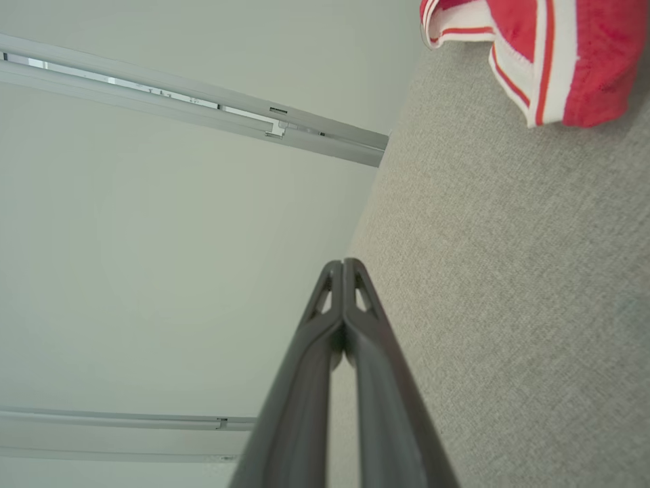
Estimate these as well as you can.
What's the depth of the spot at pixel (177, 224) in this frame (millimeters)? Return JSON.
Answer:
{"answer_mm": 722}
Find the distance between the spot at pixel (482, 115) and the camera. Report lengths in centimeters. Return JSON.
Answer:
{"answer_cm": 20.8}
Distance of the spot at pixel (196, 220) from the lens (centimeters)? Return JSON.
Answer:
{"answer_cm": 72.5}
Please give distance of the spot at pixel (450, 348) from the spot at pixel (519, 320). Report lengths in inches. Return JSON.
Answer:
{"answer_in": 2.1}
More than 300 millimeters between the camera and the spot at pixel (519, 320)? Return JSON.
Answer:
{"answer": false}
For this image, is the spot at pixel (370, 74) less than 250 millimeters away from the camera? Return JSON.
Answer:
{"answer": false}
